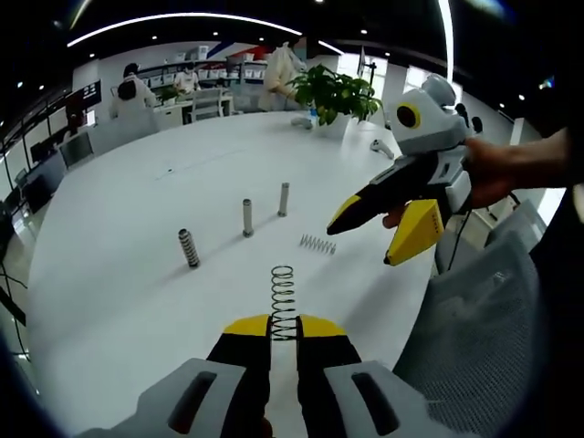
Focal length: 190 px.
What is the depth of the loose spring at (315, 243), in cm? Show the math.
Real size ≈ 5.4 cm
Opposite edges: (300, 239), (335, 250)
Apparent size = √((335 − 300)² + (250 − 239)²) = 37 px
Distance = focal length × real size / apparent size = 190 × 5.4 / 37 = 27.7 cm
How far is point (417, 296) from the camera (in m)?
0.222
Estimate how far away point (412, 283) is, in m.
0.239
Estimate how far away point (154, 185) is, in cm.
36.8
